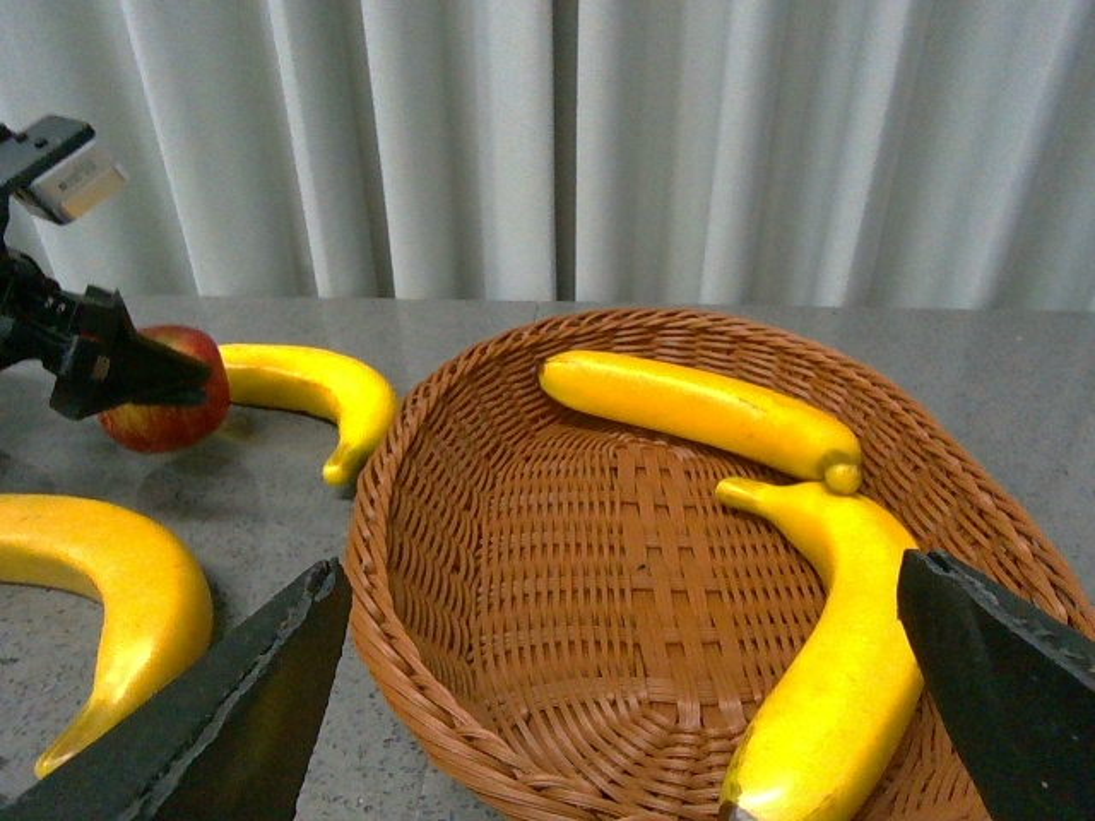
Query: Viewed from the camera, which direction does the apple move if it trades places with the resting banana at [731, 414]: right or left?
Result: right
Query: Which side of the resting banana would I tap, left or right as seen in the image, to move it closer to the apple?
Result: right
